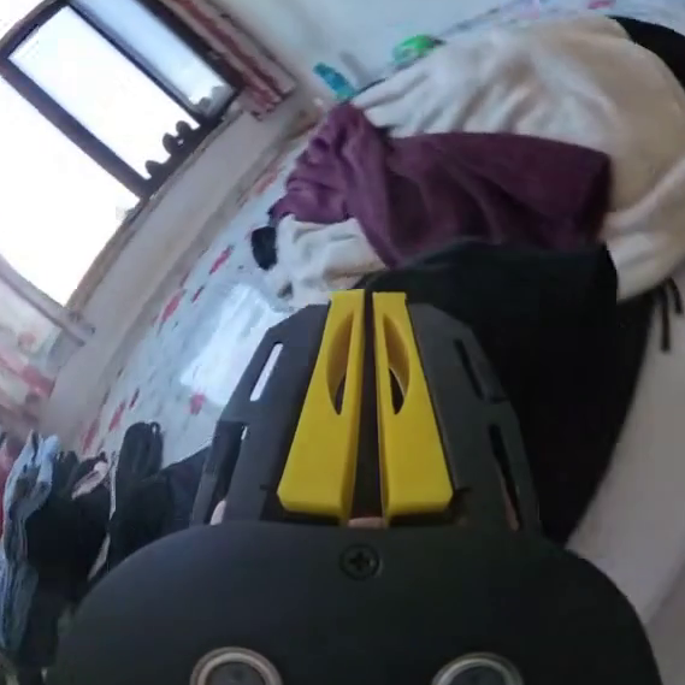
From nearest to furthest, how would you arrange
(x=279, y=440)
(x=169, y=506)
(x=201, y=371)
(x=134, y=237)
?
(x=279, y=440), (x=169, y=506), (x=201, y=371), (x=134, y=237)

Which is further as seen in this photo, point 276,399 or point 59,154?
point 59,154

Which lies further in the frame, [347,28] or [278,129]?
[278,129]

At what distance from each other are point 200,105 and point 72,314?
152.0cm

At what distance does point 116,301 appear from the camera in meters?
1.669

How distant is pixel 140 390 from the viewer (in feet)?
3.618

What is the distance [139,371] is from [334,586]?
4.839ft

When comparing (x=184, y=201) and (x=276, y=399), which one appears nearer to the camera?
(x=276, y=399)

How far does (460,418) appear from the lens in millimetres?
75

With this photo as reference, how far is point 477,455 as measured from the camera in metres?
0.068

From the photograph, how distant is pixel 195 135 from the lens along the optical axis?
5.866ft

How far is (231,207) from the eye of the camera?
1853 mm

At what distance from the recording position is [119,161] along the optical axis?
1625 mm

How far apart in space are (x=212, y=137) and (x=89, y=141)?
79.9 centimetres

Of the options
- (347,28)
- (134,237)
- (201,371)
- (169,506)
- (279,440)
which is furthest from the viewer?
(134,237)

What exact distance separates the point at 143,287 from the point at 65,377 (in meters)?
0.725

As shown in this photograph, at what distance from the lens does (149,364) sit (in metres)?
1.187

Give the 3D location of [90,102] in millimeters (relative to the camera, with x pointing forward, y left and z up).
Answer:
(1372, 1570, 1397)

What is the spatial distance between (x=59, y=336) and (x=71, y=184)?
918mm

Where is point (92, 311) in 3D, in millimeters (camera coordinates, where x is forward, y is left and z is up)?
(1604, 1421, 137)

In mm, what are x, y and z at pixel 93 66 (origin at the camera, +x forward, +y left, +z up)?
(1274, 1576, 1627)

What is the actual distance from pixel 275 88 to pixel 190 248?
3.500 feet

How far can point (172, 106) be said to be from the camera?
1660mm
